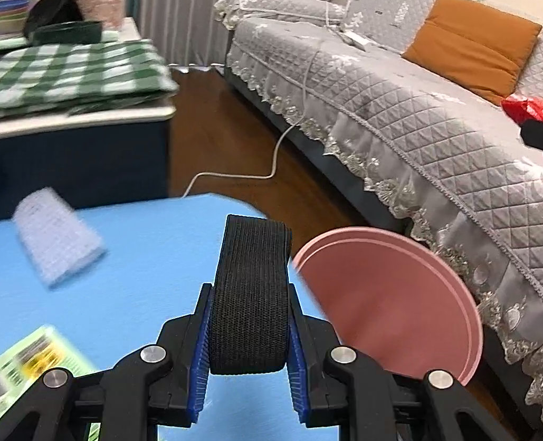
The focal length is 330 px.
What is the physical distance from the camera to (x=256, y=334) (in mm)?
96

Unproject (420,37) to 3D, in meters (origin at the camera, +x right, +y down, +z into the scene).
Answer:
(0.625, -0.740, 1.080)

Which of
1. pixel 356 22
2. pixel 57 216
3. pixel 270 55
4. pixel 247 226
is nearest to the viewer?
pixel 247 226

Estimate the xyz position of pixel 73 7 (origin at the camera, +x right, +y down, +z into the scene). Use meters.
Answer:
(-0.400, -0.438, 0.466)

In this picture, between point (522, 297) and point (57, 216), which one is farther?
point (522, 297)

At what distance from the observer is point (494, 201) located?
1.580 ft

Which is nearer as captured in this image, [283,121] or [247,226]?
[247,226]

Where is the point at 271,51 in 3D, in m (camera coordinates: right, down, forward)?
(0.008, -0.642, 1.120)

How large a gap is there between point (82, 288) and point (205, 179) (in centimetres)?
72.7

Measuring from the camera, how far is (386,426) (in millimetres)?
53

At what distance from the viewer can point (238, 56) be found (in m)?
1.404

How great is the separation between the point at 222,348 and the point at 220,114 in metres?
1.383

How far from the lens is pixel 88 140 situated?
261 mm

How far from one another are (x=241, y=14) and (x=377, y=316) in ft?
4.916

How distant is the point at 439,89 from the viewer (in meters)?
0.728

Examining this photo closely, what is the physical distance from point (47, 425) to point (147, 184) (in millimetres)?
301

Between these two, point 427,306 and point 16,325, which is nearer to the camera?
point 16,325

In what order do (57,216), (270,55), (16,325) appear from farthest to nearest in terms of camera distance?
(270,55) > (57,216) > (16,325)

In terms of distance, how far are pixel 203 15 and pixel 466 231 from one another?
1980 millimetres

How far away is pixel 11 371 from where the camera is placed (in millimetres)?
143

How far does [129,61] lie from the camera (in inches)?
13.76

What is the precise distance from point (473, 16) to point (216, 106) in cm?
120.8

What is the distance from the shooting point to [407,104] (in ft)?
2.088
